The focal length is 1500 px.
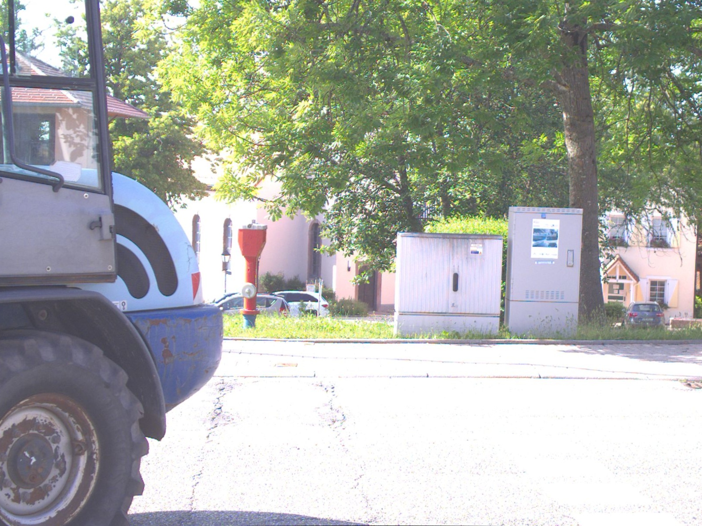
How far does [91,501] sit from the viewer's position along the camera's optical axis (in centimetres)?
616

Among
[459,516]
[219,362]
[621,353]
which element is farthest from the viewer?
[621,353]

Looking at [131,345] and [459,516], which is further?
[459,516]

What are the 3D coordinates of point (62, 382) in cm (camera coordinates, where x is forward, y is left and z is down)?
(590, 113, 46)

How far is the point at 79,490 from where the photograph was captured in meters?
6.12

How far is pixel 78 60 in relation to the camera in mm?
5957

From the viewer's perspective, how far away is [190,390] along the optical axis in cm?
633

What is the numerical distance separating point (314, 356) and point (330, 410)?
10.3 feet

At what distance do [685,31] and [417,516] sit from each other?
30.4 feet

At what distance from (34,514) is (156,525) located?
23.4 inches

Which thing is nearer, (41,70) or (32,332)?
(41,70)

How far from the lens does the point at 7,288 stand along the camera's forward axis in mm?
5858

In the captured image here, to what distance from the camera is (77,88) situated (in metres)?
6.04

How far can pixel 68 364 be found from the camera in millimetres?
5950

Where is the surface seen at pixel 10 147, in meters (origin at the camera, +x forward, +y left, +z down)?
(5.88, 1.33, -0.45)

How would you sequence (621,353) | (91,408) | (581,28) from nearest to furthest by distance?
1. (91,408)
2. (621,353)
3. (581,28)

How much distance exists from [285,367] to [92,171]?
7976mm

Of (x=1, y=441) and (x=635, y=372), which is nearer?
(x=1, y=441)

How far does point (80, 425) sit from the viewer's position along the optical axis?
6127 mm

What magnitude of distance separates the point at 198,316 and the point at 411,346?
353 inches

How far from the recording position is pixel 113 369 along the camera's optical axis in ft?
20.0

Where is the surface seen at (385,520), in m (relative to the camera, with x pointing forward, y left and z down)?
(7.52, -0.17, 1.28)

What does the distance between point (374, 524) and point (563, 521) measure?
3.19 feet
